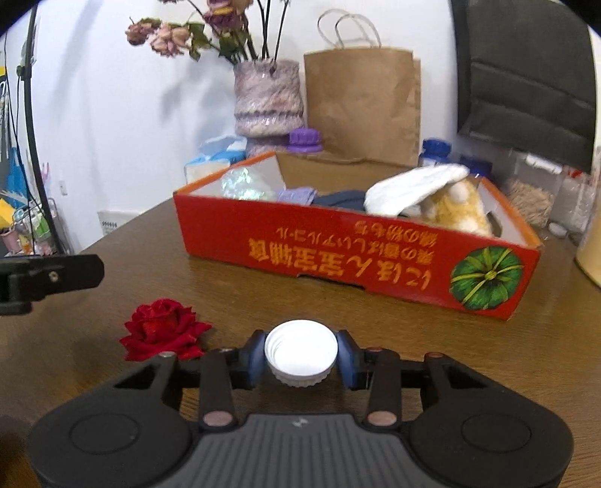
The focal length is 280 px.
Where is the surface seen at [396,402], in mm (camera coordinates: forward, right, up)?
(63, 24, -33)

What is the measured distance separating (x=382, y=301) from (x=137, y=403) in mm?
192

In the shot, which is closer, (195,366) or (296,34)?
(195,366)

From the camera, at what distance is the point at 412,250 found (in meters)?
0.19

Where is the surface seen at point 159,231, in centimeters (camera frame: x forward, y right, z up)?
(34.9, -19.7, 5.6)

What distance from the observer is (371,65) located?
362 mm

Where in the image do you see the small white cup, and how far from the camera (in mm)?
(301, 355), 123 mm

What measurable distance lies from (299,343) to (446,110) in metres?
0.52

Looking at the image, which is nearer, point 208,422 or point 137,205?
point 208,422

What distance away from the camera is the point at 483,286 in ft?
0.59

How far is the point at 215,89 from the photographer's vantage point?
1.785 feet

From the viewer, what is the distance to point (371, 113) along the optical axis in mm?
404

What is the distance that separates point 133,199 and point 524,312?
107.2 cm

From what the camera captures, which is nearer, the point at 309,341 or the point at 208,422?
the point at 208,422

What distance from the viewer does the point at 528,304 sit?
20.1 centimetres

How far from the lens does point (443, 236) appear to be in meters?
0.17

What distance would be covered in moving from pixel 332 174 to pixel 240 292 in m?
0.26

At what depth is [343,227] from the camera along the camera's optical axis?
0.20 m
